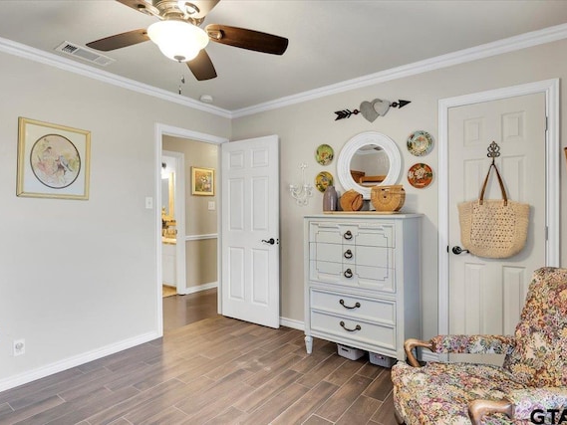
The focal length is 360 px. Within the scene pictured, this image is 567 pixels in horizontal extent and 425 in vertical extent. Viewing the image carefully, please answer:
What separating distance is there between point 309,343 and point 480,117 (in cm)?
231

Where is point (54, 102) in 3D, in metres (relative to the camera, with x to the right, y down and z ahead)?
(-1.80, -0.87, 2.89)

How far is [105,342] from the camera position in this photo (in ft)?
10.4

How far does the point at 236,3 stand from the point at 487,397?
2.42 m

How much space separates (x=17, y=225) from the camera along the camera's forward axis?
8.80 feet

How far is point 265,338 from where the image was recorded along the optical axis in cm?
352

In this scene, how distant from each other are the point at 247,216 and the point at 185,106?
1335 mm

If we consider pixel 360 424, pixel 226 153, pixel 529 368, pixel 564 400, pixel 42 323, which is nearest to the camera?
pixel 564 400

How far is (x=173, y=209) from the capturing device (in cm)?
584

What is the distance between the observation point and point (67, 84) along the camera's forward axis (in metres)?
2.96

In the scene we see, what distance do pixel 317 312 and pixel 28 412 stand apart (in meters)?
2.10

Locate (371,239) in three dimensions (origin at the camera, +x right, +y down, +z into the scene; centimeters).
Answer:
(69, 21, 279)

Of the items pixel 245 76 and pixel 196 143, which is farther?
pixel 196 143

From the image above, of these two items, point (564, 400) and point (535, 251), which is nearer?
point (564, 400)

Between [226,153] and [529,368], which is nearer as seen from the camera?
[529,368]

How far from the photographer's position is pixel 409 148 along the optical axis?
3.01 meters

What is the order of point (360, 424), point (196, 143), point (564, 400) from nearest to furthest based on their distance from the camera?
1. point (564, 400)
2. point (360, 424)
3. point (196, 143)

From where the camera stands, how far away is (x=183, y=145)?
5391mm

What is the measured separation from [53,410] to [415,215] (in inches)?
112

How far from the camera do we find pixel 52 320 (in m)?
2.85

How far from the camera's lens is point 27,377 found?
271cm

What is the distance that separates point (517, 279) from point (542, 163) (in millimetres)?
832

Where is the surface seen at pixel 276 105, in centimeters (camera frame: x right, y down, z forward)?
(-7, -116, 390)
